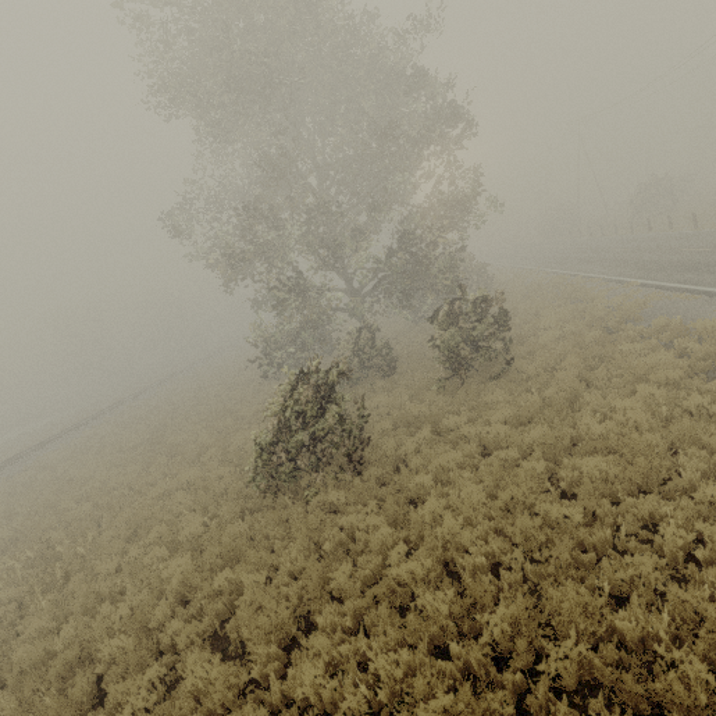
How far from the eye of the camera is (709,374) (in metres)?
10.4

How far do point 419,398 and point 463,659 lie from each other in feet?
32.6

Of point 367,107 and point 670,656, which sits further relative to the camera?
point 367,107

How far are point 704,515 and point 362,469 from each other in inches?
271

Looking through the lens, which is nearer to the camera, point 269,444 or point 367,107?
point 269,444

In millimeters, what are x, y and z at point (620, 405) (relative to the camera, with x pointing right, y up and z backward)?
(5635, -1038, -9671)

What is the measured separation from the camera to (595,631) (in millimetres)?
5277

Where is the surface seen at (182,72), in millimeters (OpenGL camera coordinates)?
(-7077, 11422, -18073)

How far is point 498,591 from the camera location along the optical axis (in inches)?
256

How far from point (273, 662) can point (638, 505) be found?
604cm

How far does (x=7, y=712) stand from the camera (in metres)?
6.49

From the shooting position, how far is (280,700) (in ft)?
18.6

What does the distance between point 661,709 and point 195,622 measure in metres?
6.55

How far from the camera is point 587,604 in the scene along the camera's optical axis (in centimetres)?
570

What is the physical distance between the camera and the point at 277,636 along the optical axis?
6602 mm

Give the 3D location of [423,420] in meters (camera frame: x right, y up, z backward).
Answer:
(1.92, -1.89, -13.24)

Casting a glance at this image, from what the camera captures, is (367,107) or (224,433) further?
(367,107)

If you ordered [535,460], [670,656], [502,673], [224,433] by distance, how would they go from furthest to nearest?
1. [224,433]
2. [535,460]
3. [502,673]
4. [670,656]

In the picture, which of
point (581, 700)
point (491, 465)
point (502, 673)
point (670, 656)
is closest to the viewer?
point (670, 656)
